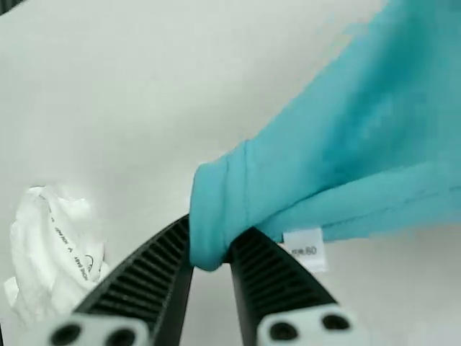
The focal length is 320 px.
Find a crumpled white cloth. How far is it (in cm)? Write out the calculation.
Position in the image: (50, 246)
Opposite edges: (12, 253), (104, 262)
Span in pixels = √((104 − 12)² + (262 − 253)²) = 92 px
True span ≈ 9.7 cm
Depth = focal length × true span / span in pixels = 320 × 9.7 / 92 = 33.7 cm
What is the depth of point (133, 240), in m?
0.368
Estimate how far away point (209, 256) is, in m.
0.115
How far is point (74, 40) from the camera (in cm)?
40.6
